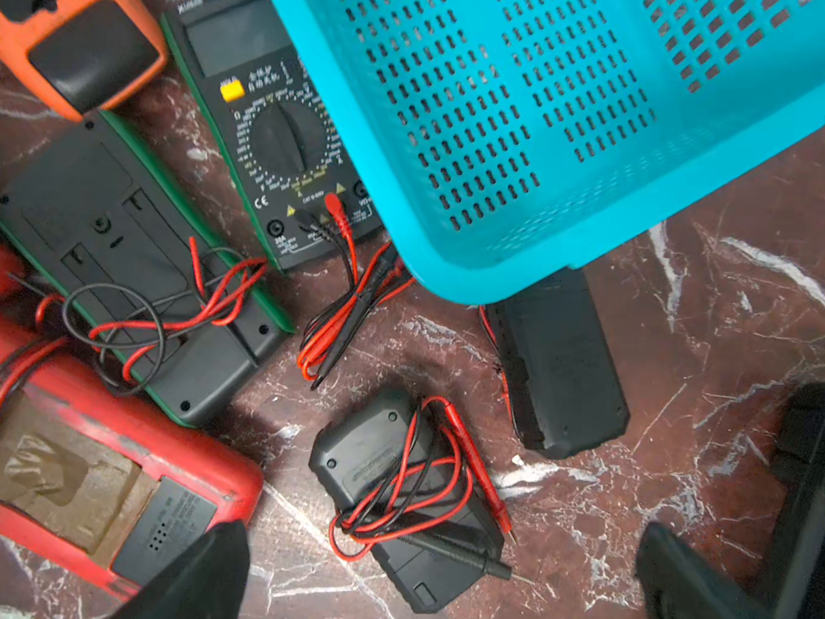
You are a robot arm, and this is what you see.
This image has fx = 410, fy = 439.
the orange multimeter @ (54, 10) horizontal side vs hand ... Left
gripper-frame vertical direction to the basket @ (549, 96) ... Up
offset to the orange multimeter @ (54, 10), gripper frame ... Left 8.4 inches, up 5.0 inches, forward 8.1 inches
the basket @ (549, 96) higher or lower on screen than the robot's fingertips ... Higher
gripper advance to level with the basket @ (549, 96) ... 10.3 inches
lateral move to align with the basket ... Right 3.1 inches
